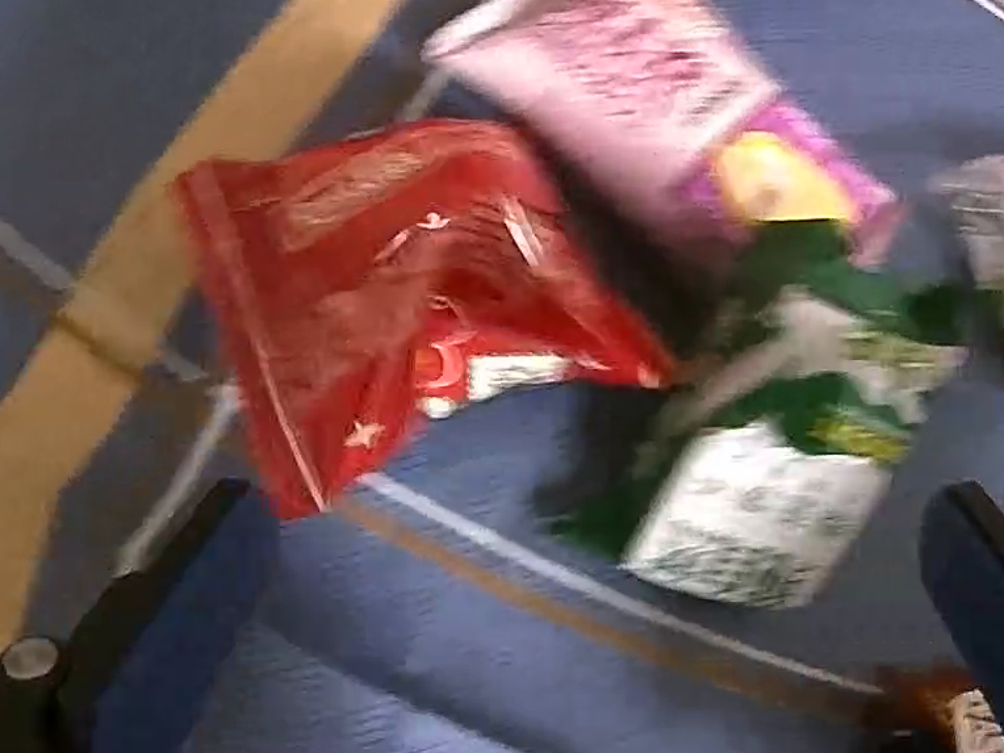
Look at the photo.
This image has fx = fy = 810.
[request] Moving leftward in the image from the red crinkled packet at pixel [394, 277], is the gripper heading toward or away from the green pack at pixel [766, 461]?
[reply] Away from
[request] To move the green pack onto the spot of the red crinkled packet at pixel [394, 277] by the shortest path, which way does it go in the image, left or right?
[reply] Left
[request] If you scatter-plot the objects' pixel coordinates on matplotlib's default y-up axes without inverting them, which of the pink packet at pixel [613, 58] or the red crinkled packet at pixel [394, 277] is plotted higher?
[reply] The red crinkled packet
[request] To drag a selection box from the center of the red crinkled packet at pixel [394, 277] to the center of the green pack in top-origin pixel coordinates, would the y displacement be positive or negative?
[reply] Positive
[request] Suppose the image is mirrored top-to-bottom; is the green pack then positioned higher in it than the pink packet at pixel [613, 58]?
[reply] Yes
